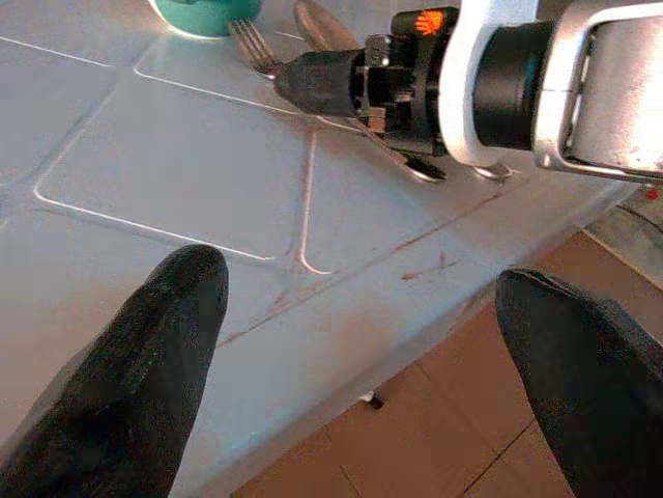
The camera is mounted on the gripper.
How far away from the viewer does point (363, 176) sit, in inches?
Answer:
8.0in.
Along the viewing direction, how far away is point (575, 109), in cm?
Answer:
13.5cm.
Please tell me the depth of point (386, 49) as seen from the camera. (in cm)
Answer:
16.4cm.
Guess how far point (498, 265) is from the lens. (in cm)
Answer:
18.1cm.
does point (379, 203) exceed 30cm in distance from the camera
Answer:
No.
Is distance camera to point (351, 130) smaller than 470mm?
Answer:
Yes.
